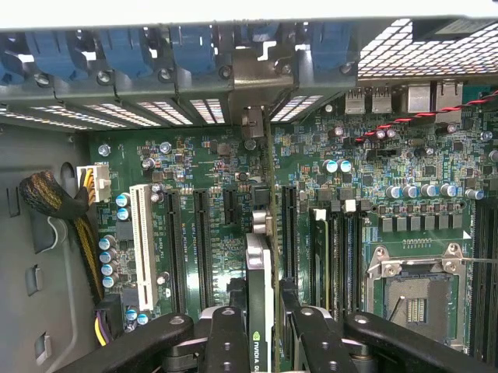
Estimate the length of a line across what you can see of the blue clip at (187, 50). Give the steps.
True size: about 1.2 cm
Edge pixels: (173, 52), (212, 47)
Apparent size = sqrt((212 - 173)^2 + (52 - 47)^2) = 39 px
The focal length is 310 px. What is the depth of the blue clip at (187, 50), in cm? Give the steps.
Distance = focal length * true size / apparent size = 310 * 1.2 / 39 = 9.5 cm
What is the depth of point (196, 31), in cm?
8.8
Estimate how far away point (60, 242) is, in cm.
17.5
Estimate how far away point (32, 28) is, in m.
0.062
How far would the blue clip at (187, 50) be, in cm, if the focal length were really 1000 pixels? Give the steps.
Distance = focal length * true size / apparent size = 1000 * 1.2 / 39 = 30.8 cm
